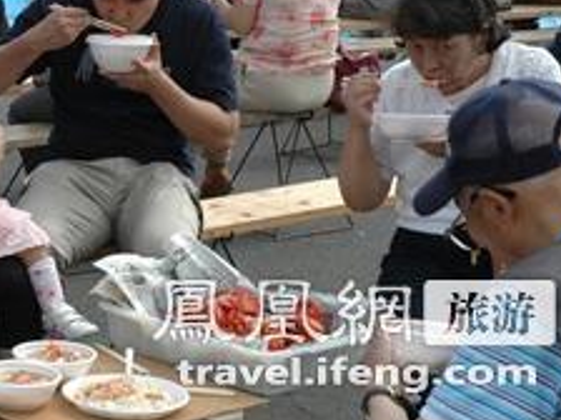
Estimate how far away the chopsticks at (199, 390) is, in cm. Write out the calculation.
Opposite edges: (94, 345), (224, 396)
Real span ≈ 32.0 cm
Span in pixels = √((224 − 94)² + (396 − 345)²) = 140 px
Focal length ≈ 1500 px
Depth = focal length × real span ÷ span in pixels = 1500 × 32.0 ÷ 140 = 342.9 cm
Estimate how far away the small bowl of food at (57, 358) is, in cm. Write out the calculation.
Opposite edges: (19, 344), (89, 372)
Real span ≈ 17.2 cm
Span in pixels = √((89 − 19)² + (372 − 344)²) = 75 px
Depth = focal length × real span ÷ span in pixels = 1500 × 17.2 ÷ 75 = 344.0 cm
